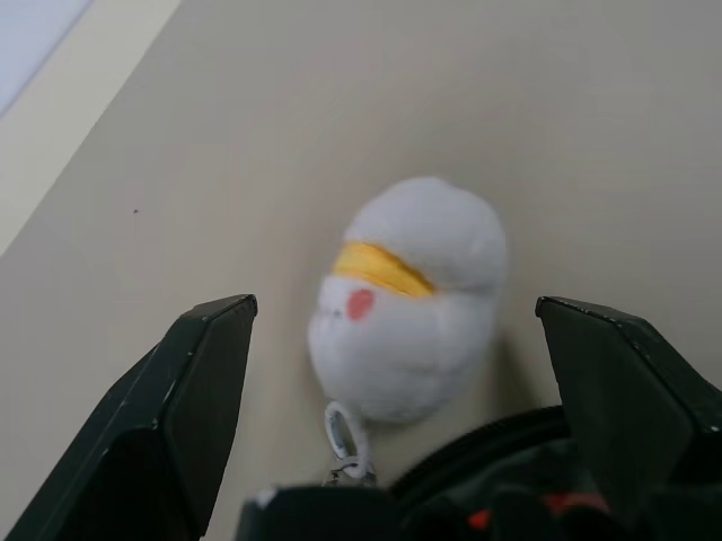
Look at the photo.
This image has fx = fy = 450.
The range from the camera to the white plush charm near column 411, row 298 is 11.1 cm.
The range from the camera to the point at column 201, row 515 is 6.6 cm.
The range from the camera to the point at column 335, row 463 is 12.0 cm.
